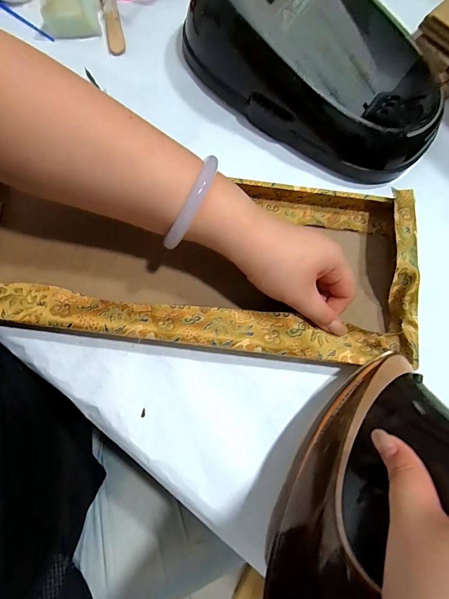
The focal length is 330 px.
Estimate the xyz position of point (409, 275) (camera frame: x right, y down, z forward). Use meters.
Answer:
(0.171, -0.023, 0.331)

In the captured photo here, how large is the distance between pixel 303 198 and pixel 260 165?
2.87 inches

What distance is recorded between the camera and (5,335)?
31.0 cm

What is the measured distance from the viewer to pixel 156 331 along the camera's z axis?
29.7 centimetres

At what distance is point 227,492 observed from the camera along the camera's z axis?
308 mm

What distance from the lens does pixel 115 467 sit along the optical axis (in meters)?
0.433

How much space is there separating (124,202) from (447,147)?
382mm

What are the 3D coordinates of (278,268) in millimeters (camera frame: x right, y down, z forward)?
(43, -26, 278)

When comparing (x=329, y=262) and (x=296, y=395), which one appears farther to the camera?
(x=296, y=395)

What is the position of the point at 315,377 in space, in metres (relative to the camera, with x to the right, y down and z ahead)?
(0.086, 0.075, 0.338)

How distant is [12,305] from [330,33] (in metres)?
0.426

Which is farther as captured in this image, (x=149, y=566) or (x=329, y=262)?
(x=149, y=566)

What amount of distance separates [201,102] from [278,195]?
0.147m

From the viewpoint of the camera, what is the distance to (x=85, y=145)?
8.46 inches

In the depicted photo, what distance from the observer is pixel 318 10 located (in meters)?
0.346

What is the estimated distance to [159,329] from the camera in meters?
0.298

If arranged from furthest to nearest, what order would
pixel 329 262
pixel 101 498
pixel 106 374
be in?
pixel 101 498 > pixel 106 374 > pixel 329 262

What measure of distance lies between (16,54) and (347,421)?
0.347 meters

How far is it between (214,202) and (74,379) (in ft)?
0.694

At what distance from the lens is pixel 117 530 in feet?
1.315

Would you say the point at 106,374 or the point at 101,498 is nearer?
the point at 106,374

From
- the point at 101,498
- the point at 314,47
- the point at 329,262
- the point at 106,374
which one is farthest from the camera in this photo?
the point at 101,498

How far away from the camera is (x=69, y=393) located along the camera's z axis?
12.13 inches
